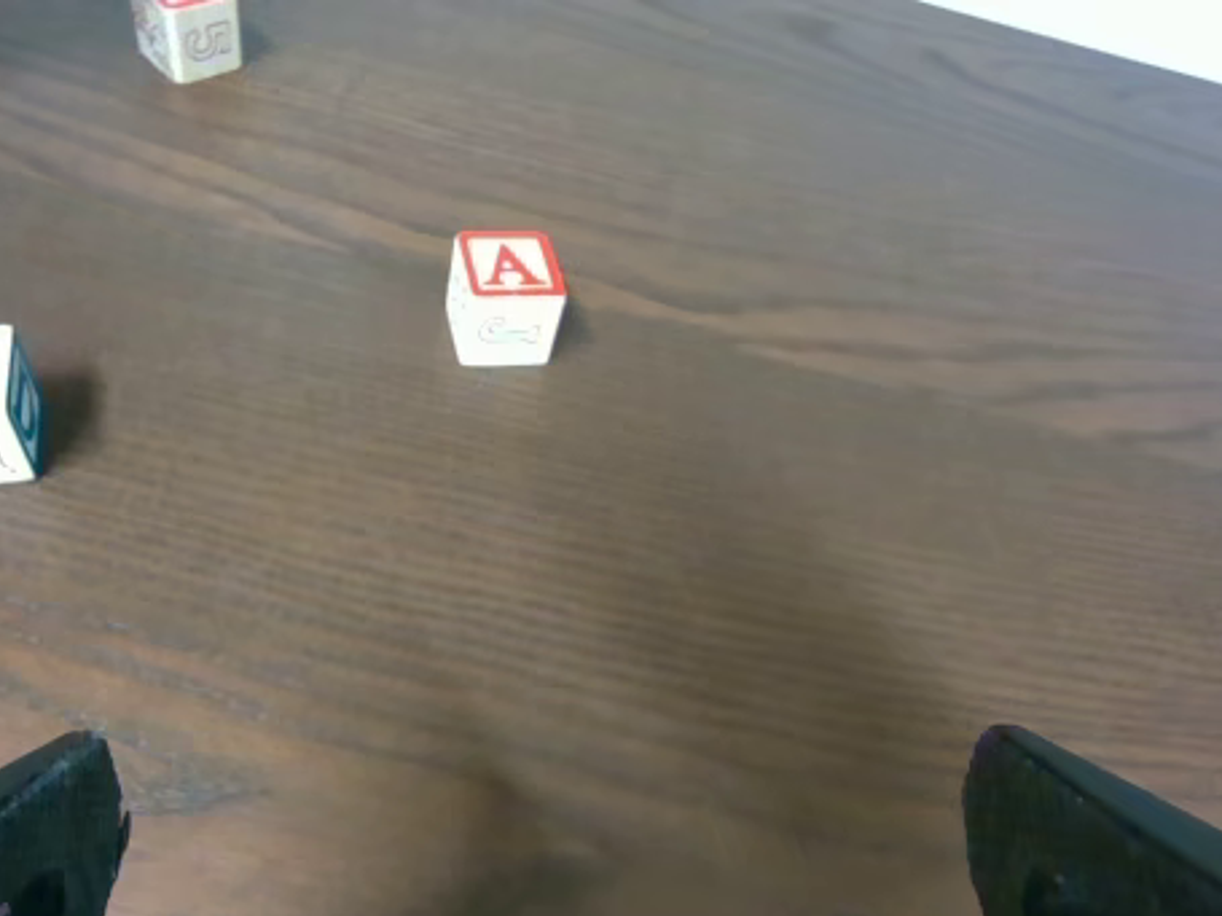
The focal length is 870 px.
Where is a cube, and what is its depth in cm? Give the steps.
Position in the image: (175, 52)
Endpoints: (138, 41), (237, 41)
Span in the image = 237 - 138 = 99 px
True span: about 3.8 cm
Distance from the camera = focal length * true span / span in the image = 870 * 3.8 / 99 = 33.4 cm
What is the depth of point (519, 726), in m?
0.211
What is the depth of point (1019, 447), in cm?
30.4
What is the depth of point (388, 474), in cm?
24.8
